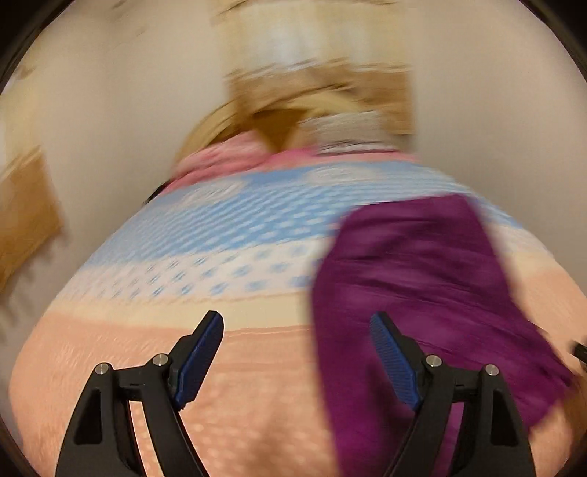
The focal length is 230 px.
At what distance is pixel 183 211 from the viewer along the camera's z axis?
79.1 centimetres

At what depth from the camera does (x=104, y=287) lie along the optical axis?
1.410ft

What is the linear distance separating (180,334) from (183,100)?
1.859 metres

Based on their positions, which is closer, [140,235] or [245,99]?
[140,235]

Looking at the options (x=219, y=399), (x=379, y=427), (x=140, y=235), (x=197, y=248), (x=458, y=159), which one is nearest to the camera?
(x=379, y=427)

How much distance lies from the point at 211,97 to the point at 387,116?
137.3 cm

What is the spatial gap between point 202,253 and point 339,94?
153.5 centimetres

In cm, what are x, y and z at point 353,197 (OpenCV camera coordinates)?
(18.0, -17.4, 67.9)

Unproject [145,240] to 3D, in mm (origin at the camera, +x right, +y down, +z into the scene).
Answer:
(-497, -43, 627)

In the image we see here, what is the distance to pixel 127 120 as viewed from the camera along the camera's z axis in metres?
1.369

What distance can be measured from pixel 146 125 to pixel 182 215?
1476 mm

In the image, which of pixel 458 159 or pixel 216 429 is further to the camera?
pixel 458 159

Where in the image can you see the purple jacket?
(422, 286)

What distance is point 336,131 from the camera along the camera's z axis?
52.41 inches

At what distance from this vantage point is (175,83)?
1.257 m

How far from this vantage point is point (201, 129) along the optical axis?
1.457 m

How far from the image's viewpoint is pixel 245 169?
1207 millimetres

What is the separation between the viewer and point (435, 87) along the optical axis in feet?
4.016
